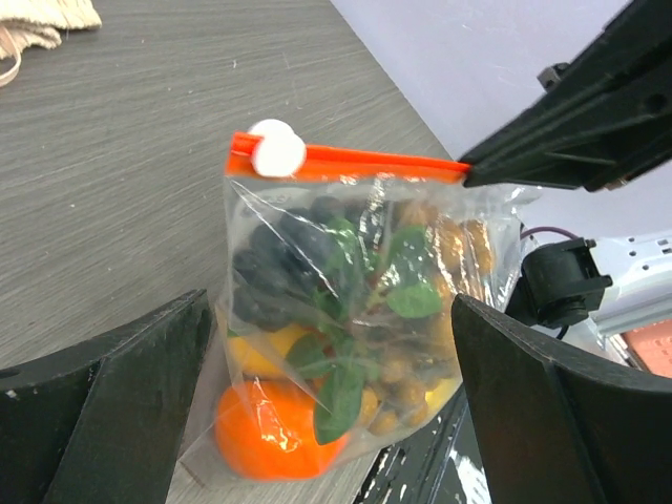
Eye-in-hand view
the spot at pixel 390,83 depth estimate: 708 millimeters
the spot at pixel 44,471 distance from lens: 67 millimeters
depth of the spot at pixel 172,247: 322 millimeters
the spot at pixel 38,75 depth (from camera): 316 millimeters
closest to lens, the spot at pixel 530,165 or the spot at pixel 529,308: the spot at pixel 530,165
